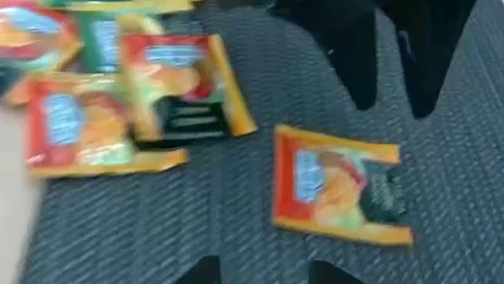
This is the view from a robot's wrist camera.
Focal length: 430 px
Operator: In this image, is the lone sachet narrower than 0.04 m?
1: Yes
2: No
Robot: 2
